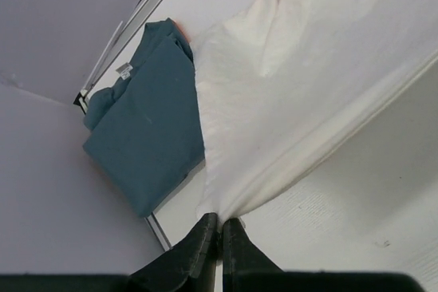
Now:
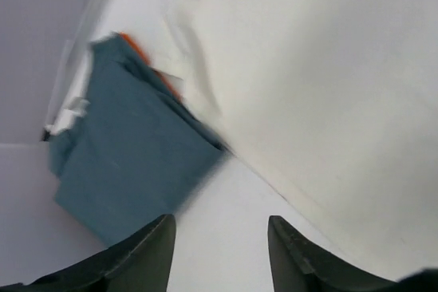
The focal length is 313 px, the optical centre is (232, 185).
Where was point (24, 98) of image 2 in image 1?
[70, 63]
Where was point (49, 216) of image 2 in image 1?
[70, 163]
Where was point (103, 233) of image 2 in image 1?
[122, 177]
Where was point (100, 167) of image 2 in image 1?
[135, 120]
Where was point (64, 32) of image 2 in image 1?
[118, 18]
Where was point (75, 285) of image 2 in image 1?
on the gripper
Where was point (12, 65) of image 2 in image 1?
[71, 33]
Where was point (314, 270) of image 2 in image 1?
on the gripper
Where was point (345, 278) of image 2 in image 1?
on the gripper
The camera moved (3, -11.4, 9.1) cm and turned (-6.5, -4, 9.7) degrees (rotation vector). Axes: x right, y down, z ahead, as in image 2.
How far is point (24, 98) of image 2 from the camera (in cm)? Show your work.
In image 1: (70, 63)
Lens distortion: small
With the camera's turn undone = (70, 63) rotated by (6.5, 4, -9.7) degrees = (69, 54)
Shift in x = 69 - 24 = 45 px
Pixels from centre = 69 - 232 = -163 px
Depth = (focal length · move right - pixels from centre · move ahead) / shift = (313 · 3 - (-163) · 9.1) / 45 = (939 - (-1483.3)) / 45 = 2422.3 / 45 = 53.8 cm
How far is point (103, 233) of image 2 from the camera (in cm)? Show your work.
In image 1: (122, 177)
Lens distortion: small
With the camera's turn undone = (122, 177) rotated by (6.5, 4, -9.7) degrees = (143, 159)
Shift in y = 159 - 233 = -74 px
Pixels from centre = 159 - 185 = -26 px
Depth = (focal length · move down - pixels from centre · move ahead) / shift = (313 · (-11.4) - (-26) · 9.1) / (-74) = (-3568.2 - (-236.6)) / (-74) = -3331.6 / (-74) = 45.0 cm
